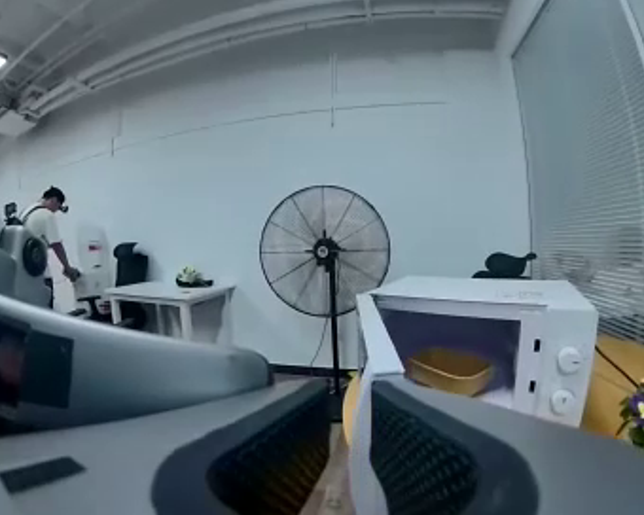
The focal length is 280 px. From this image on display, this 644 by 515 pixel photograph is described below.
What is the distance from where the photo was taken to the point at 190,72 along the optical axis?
7.632 ft

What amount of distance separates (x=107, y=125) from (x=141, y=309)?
2.05 m

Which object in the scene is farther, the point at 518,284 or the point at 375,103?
the point at 375,103

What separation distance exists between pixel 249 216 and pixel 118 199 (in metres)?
1.57

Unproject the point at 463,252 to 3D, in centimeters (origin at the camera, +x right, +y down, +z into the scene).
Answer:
(95.3, -2.3, 179.5)

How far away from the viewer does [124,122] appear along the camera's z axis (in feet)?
8.43

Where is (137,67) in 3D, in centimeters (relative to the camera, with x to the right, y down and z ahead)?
(-169.3, -164.5, 204.5)

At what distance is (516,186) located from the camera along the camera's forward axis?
1638mm

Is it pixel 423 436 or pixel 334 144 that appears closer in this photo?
pixel 423 436

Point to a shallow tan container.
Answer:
(446, 370)

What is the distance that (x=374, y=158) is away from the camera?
1969mm

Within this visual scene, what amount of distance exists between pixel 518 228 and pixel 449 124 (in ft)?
2.91

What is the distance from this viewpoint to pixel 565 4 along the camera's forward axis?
0.76m

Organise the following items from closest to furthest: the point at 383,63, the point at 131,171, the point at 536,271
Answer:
the point at 536,271 < the point at 383,63 < the point at 131,171

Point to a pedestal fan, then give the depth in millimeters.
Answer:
(321,248), 1685 millimeters

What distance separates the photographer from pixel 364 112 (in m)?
1.97

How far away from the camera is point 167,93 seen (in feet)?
7.89

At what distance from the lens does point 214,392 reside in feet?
0.26

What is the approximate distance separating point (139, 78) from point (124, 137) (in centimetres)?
66.4
